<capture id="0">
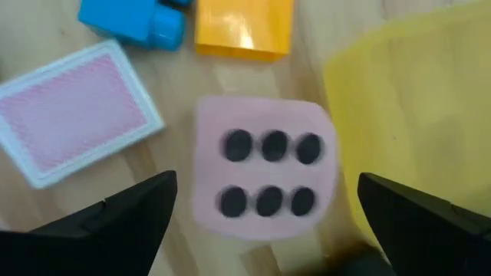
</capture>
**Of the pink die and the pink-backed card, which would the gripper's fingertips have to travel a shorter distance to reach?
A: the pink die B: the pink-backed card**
A

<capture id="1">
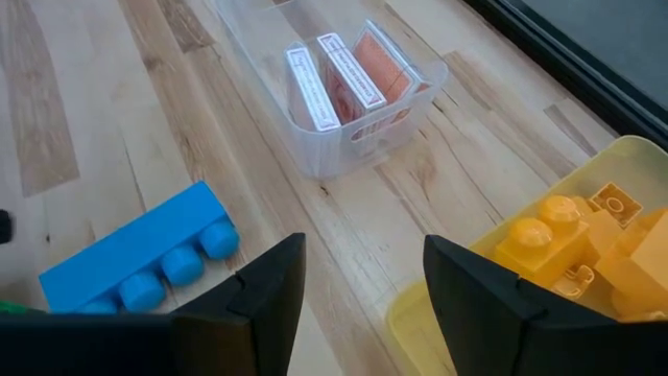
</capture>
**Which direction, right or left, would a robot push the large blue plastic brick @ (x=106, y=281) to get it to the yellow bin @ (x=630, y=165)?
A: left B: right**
B

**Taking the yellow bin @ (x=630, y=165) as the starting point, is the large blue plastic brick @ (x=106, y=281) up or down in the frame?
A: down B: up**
A

